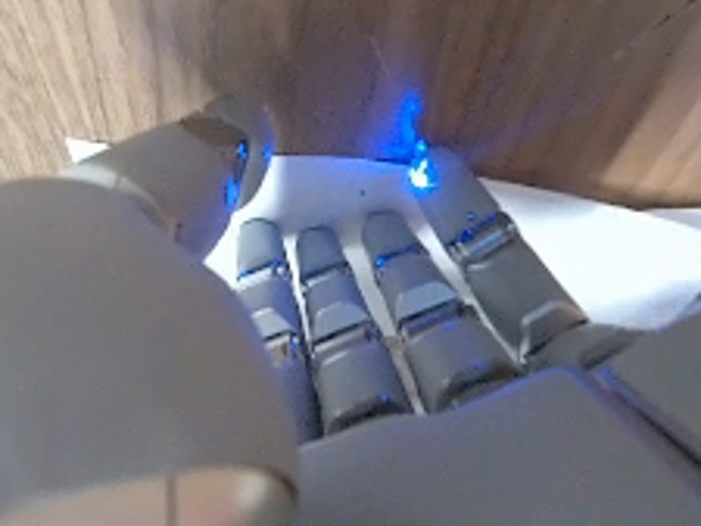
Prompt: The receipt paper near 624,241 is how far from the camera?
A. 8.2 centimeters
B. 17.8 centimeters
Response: B

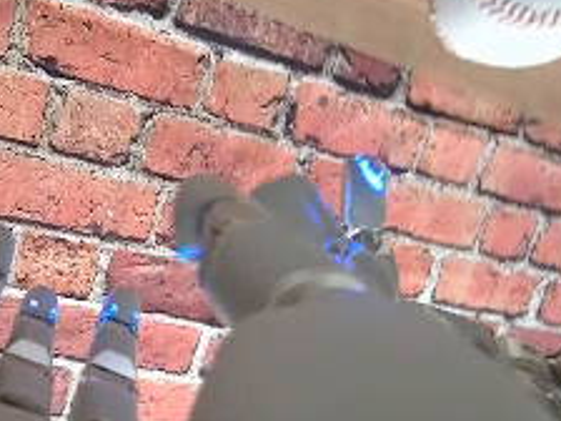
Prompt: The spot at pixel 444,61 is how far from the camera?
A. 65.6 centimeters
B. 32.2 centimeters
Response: A

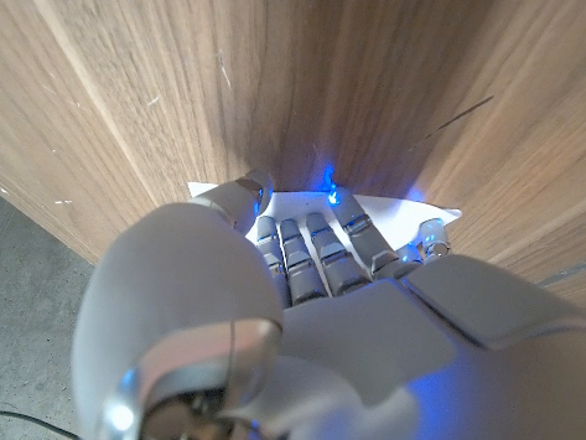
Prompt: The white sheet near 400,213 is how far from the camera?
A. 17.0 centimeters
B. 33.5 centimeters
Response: A

